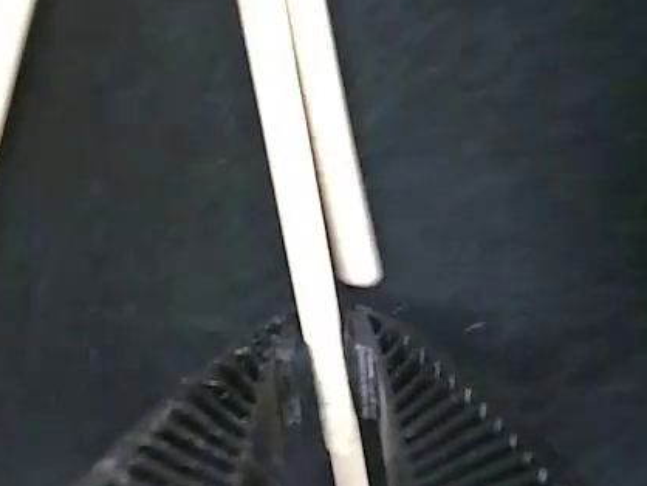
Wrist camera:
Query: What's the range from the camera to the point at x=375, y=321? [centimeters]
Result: 12.3 cm.
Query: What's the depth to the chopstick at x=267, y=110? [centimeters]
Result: 11.2 cm.
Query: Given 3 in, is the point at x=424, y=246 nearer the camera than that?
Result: No.
